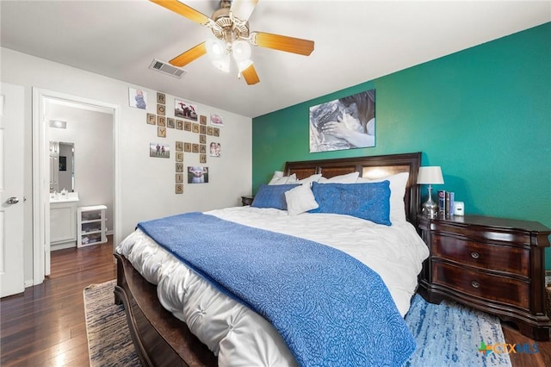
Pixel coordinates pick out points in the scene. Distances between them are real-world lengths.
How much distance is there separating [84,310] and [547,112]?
4292 mm

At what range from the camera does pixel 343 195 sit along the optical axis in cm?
229

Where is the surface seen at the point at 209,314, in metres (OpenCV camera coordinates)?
(-0.25, 0.50, 0.84)

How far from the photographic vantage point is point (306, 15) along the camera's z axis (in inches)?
67.3

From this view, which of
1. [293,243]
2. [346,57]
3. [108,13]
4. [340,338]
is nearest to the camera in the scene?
[340,338]

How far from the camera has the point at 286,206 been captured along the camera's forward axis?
2.71 m

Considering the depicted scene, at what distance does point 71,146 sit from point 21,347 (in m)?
3.84

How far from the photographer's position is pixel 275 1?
5.15 ft

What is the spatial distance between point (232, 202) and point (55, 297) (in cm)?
259

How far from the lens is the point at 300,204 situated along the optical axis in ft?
7.93

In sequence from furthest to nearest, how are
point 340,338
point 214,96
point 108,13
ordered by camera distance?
point 214,96
point 108,13
point 340,338

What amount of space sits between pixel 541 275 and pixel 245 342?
7.06 ft

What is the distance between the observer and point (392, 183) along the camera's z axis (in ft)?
7.52

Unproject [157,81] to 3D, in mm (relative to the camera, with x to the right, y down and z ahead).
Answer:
(-1575, -1357, 2891)

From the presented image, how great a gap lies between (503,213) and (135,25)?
366 centimetres

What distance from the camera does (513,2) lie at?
1597 mm

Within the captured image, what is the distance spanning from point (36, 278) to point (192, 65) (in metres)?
2.89

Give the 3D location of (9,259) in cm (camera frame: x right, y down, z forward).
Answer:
(-264, 75, 215)

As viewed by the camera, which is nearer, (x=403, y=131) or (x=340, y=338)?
(x=340, y=338)

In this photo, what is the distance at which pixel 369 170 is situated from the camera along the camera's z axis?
2.75m

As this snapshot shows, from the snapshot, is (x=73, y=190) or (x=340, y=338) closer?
(x=340, y=338)

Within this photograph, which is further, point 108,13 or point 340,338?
point 108,13

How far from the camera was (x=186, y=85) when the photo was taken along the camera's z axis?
2996 mm
